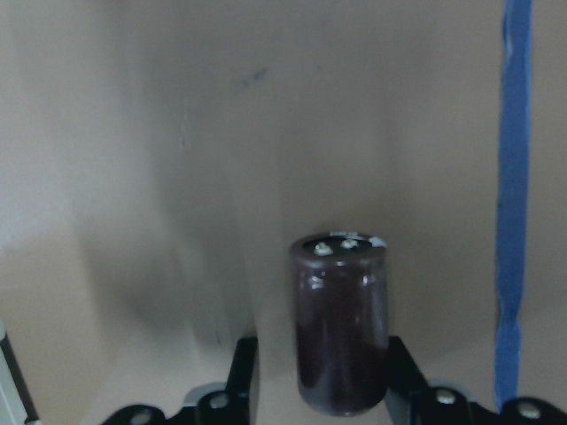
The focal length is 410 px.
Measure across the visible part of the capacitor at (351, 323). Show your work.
Physical span ≈ 2.9 cm
Endpoints: (296, 325), (386, 323)
Span in the image = √((386 − 296)² + (325 − 323)²) = 90 px
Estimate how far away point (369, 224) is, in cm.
14.4
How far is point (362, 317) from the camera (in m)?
0.124
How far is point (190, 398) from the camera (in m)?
0.155
